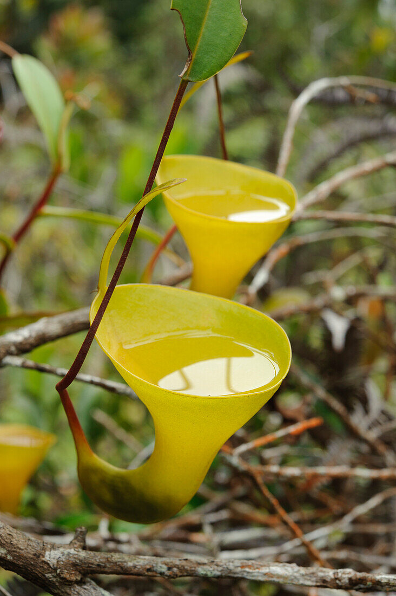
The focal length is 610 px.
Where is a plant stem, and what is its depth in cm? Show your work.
Pixel: (125, 251)
Edges: (60, 396), (187, 82)
Span in pixels = sqrt((187 - 60)^2 + (396 - 82)^2) = 339 px
Real span: about 9.5 cm
Distance = focal length * real span / span in pixels = 610 * 9.5 / 339 = 17.1 cm
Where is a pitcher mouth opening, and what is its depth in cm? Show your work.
Pixel: (225, 396)
Edges: (91, 321), (289, 365)
Span in pixels = sqrt((289 - 91)^2 + (365 - 321)^2) = 203 px
Real span: about 6.0 cm
Distance = focal length * real span / span in pixels = 610 * 6.0 / 203 = 18.0 cm
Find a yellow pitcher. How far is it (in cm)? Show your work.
Pixel: (225, 216)
Edges: (204, 157), (245, 274)
Span in pixels = sqrt((245 - 204)^2 + (274 - 157)^2) = 124 px
Real span: about 5.0 cm
Distance = focal length * real span / span in pixels = 610 * 5.0 / 124 = 24.6 cm
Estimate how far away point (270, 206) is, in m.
0.248
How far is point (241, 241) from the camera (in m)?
0.226
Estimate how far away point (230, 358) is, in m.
0.202
